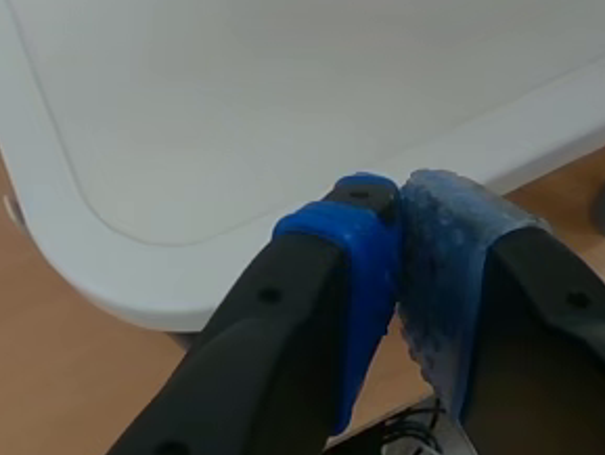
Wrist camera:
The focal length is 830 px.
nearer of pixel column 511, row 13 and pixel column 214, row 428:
Pixel column 214, row 428
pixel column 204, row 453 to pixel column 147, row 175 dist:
8.9 inches
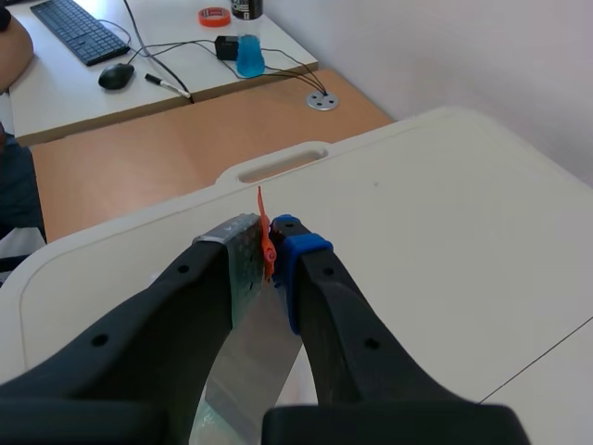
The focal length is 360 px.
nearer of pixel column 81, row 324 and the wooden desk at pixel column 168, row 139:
Pixel column 81, row 324
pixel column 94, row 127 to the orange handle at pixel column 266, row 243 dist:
31.1 inches
